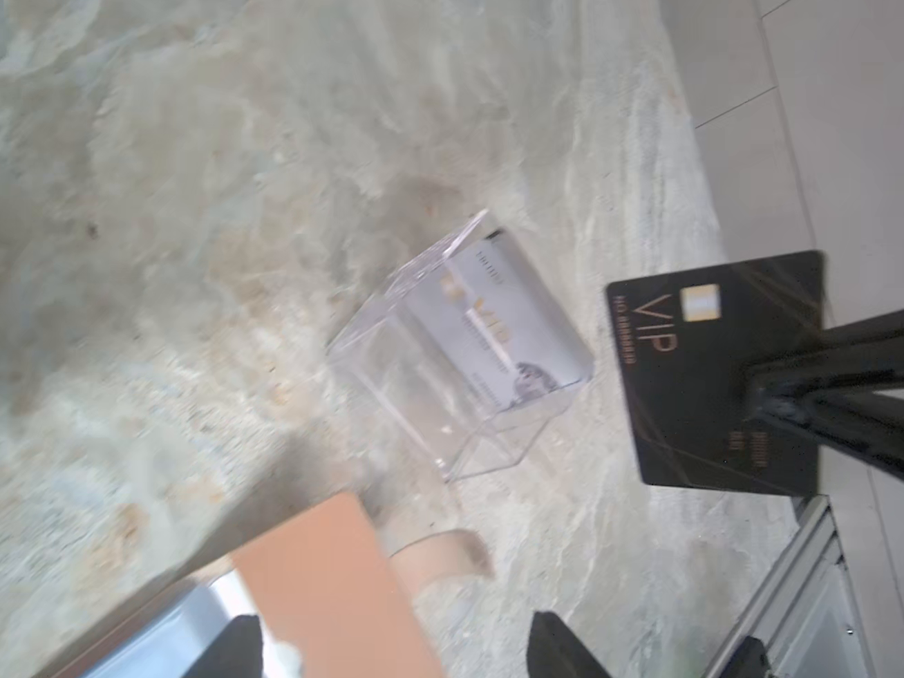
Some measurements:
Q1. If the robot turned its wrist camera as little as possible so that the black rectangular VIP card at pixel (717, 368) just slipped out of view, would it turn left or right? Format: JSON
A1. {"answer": "left"}

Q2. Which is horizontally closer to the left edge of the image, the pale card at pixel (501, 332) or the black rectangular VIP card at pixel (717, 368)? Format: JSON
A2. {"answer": "the pale card"}

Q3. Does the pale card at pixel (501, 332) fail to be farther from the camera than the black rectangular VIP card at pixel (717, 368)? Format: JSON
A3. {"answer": "no"}

